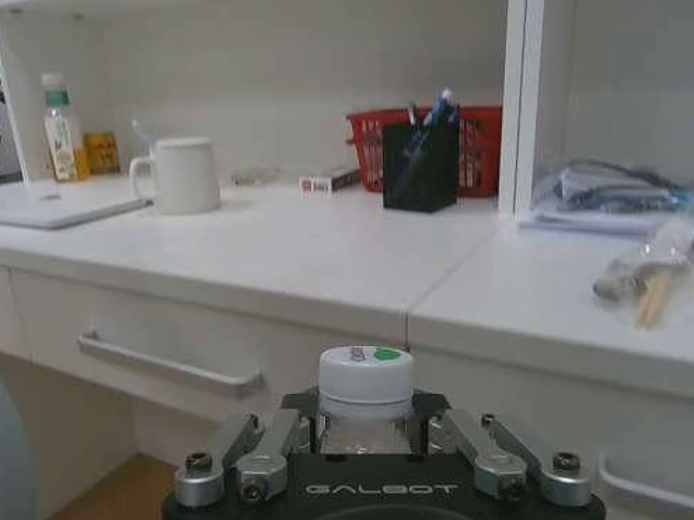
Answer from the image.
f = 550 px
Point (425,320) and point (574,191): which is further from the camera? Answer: Point (574,191) lies farther out.
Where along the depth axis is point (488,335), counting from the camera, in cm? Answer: Around 35.8 cm.
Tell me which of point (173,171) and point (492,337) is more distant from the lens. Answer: The farther one is point (173,171).
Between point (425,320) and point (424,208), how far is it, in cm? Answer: About 34.7 cm.
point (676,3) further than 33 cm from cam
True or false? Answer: True
